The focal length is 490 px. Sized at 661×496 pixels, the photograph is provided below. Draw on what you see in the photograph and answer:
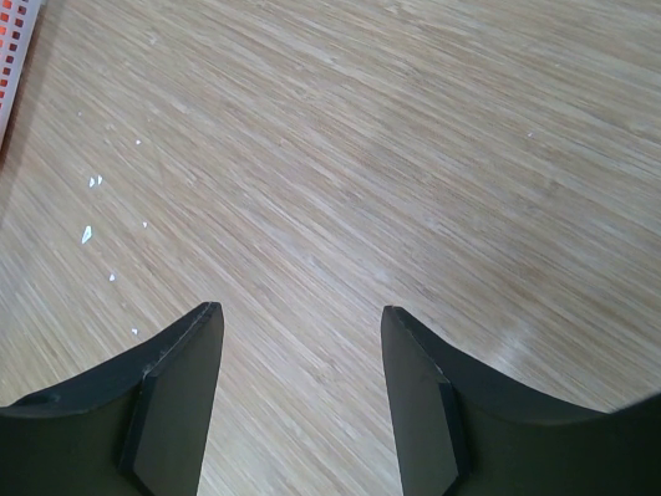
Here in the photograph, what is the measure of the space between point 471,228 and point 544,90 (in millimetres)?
64

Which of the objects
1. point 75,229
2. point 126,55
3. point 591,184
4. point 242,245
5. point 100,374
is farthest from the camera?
point 75,229

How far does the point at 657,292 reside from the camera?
18.5 centimetres

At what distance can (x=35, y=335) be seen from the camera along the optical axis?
0.412 meters

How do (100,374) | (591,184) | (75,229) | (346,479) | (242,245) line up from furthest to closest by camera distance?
(75,229) > (242,245) > (346,479) > (591,184) > (100,374)

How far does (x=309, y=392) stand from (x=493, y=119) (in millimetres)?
165

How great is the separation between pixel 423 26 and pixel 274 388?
205 mm

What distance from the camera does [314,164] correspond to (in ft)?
0.872

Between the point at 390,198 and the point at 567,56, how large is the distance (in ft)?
0.310

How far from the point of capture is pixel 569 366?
0.199 m

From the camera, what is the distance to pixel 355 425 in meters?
0.249

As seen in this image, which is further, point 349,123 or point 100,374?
point 349,123

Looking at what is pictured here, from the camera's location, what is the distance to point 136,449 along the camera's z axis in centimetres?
7.5

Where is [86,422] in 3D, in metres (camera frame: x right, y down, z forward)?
(-0.031, 0.022, 0.059)

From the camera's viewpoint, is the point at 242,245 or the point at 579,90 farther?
the point at 242,245

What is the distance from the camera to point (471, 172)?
0.222 metres

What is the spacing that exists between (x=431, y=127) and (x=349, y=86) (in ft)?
0.172

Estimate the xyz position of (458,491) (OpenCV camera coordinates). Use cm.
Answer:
(2.0, 3.8, 7.5)

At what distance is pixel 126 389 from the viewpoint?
0.077m

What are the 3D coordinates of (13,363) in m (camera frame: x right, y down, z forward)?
(-0.294, 0.107, 0.432)

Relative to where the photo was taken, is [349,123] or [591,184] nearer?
[591,184]

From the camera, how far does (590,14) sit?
0.200 metres

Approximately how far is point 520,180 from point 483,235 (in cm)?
2.8
